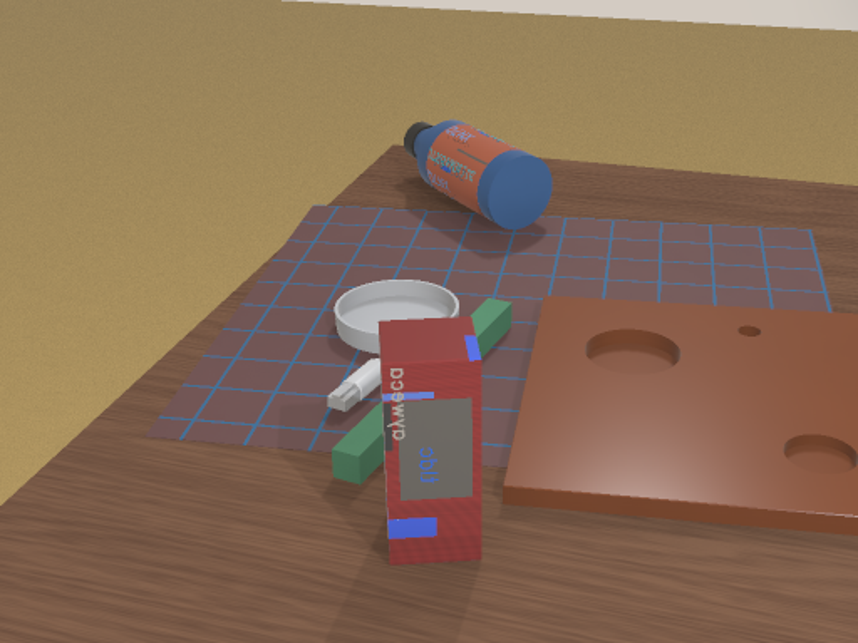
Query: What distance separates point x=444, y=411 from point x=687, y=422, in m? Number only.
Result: 0.172
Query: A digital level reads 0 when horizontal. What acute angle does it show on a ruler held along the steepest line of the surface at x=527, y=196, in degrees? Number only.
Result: 90
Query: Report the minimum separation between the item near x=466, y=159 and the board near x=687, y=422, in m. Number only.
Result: 0.124
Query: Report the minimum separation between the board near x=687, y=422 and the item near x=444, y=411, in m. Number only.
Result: 0.015
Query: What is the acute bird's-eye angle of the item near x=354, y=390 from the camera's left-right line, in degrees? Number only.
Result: 61
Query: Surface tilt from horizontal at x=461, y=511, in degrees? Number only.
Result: 90
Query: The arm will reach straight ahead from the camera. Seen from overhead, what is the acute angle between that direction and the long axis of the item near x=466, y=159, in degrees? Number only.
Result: 30
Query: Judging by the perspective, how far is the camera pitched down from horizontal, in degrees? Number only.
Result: 27
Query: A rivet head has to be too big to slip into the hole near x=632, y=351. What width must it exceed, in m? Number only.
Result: 0.054
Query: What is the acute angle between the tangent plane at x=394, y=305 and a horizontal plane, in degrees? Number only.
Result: 0
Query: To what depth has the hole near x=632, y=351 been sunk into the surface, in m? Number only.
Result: 0.010
